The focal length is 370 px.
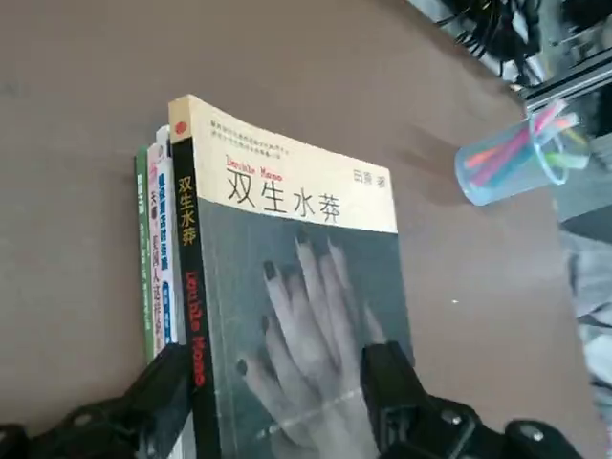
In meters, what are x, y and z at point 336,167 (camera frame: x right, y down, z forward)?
(0.018, -0.043, 0.240)

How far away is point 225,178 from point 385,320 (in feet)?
0.448

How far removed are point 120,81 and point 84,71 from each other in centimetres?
1.9

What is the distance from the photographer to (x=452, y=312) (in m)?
0.395

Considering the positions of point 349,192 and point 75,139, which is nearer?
point 75,139

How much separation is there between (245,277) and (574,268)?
92.9 centimetres

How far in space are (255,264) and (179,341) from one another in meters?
0.050

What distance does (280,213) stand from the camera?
201mm

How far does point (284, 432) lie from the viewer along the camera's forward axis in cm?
16.7

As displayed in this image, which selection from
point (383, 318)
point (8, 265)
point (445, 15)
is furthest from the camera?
point (445, 15)

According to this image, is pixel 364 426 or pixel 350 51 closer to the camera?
pixel 364 426

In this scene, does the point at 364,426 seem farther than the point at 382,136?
No

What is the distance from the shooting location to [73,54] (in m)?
0.212

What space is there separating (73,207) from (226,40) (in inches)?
6.90

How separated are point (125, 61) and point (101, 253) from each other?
124mm

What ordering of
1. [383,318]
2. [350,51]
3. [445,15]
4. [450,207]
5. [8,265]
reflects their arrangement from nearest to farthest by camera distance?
[8,265], [383,318], [350,51], [450,207], [445,15]

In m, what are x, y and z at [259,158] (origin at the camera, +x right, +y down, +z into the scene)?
(-0.027, -0.041, 0.200)

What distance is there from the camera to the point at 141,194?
0.689ft

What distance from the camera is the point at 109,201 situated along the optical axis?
206mm

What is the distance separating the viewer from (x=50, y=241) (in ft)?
0.605

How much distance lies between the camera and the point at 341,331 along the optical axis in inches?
8.32

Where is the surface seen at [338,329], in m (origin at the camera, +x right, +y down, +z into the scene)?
(0.017, 0.055, 0.211)

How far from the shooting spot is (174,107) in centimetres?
17.6
